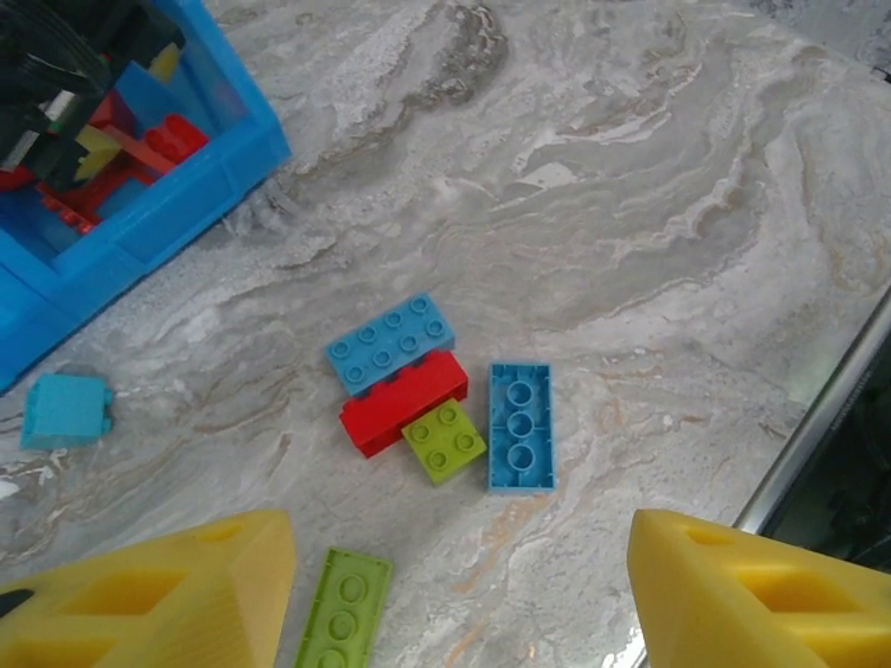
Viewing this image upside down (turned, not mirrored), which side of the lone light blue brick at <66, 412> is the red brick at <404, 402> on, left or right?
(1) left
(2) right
1

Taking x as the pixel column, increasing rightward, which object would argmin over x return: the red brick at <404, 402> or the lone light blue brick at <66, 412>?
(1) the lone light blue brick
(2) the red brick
1

